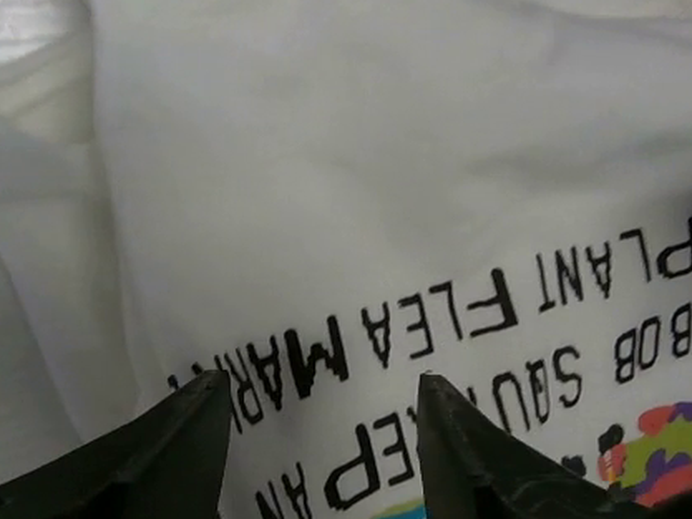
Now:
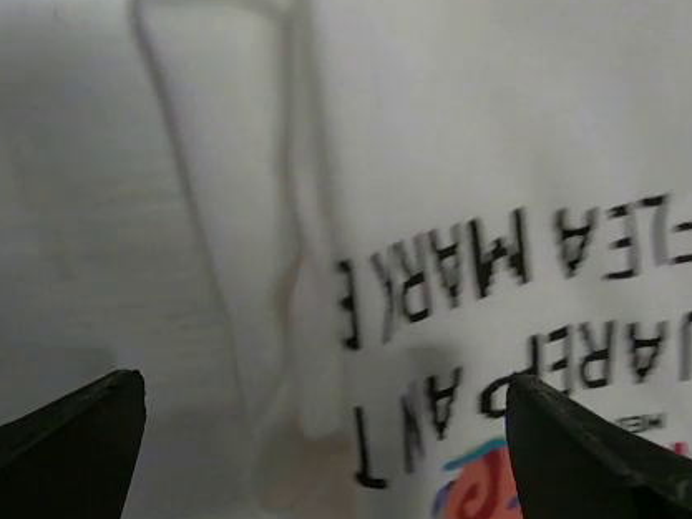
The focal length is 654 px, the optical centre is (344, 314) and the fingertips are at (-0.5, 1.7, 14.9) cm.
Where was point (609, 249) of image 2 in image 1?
[407, 333]
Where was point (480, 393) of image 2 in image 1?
[324, 487]
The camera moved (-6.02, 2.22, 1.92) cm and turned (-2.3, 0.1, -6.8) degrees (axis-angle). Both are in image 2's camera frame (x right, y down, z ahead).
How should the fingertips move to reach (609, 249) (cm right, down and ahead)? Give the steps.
In image 1: (407, 333)
Lens distortion: small
Corrected for the turn = (407, 333) rotated by (2.3, -0.1, 6.8) degrees = (405, 314)
Shift in x = 405 - 609 = -204 px
Pixels from centre = 405 - 344 = 61 px
Depth = (focal length · move right - pixels from centre · move ahead) / shift = (654 · (-6.02) - 61 · 1.92) / (-204) = (-3937.08 - 117.12) / (-204) = -4054.2 / (-204) = 19.9 cm
Right of the camera = (x - centre x) · depth / focal length = (609 - 344) · 19.9 / 654 = 8.1 cm
Down from the camera = (y - centre y) · depth / focal length = (249 - 314) · 19.9 / 654 = -2.0 cm
Offset = (right, down, depth) - fingertips = (8.1, -2.0, 19.9) - (-0.5, 1.7, 14.9) = (8.6, -3.7, 5.0) cm
Between the fingers? no
